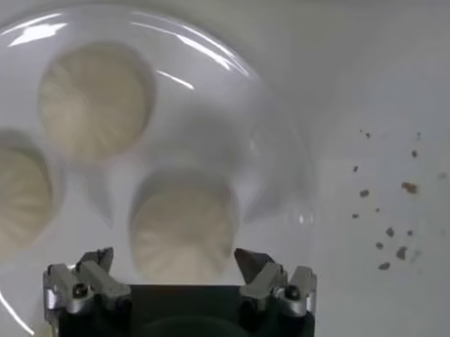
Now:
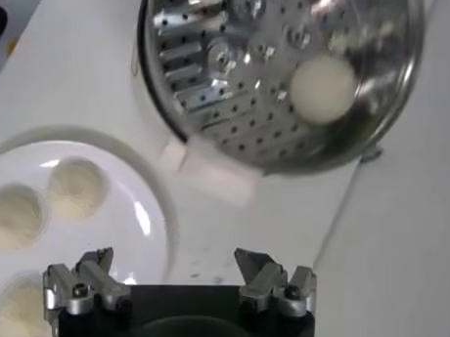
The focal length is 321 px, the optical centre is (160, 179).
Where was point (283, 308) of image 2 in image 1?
on the gripper
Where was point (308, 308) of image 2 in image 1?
on the gripper
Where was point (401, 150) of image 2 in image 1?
out of view
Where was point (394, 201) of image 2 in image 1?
out of view
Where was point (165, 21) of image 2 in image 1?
out of view
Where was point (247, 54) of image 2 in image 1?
out of view
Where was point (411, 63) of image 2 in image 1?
out of view
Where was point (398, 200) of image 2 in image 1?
out of view
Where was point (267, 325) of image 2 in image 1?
on the gripper
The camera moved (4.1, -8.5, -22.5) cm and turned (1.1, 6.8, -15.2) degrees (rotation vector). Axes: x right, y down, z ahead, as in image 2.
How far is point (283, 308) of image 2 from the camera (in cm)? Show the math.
Same point in image 1: it moves with the camera, so can't triangulate
Depth ≈ 14.9 cm
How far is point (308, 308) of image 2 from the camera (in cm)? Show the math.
Same point in image 1: it moves with the camera, so can't triangulate
Depth ≈ 15.1 cm
